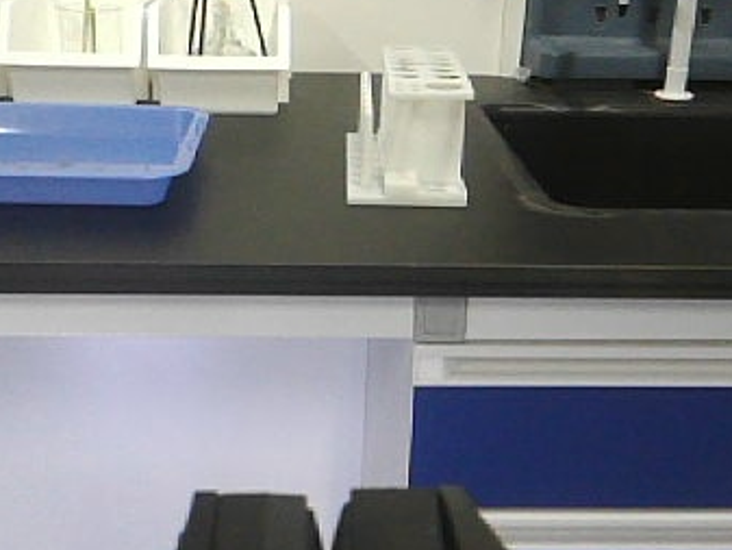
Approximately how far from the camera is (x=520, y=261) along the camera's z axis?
2.527 ft

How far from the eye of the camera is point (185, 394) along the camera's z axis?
1191 mm

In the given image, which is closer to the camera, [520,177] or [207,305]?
[207,305]

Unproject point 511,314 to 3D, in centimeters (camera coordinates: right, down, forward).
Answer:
(10.6, 2.9, 78.4)

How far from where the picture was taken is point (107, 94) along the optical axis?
117.1cm

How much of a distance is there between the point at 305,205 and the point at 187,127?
226 millimetres

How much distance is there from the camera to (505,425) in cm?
82.0

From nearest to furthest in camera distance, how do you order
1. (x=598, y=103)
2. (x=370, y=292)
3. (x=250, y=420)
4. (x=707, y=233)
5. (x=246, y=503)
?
(x=246, y=503)
(x=370, y=292)
(x=707, y=233)
(x=250, y=420)
(x=598, y=103)

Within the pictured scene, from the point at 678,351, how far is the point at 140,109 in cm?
56.0

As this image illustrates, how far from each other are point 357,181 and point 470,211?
0.370 feet

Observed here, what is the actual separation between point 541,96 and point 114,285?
0.719 m

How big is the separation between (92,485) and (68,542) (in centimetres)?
8.1

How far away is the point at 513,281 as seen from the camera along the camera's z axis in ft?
2.504

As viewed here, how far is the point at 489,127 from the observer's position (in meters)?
1.153

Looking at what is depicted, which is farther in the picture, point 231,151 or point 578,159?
point 578,159

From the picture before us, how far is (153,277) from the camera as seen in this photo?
748 millimetres

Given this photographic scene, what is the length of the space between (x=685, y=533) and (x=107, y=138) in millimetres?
635

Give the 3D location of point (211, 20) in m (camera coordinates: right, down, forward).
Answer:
(-0.174, -0.288, 1.217)

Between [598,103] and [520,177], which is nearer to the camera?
[520,177]

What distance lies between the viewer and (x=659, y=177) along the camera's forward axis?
129.2cm

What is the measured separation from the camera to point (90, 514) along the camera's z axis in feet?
4.046

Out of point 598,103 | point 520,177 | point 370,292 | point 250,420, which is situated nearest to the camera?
point 370,292

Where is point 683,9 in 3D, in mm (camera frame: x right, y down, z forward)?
(372, -311, 1287)
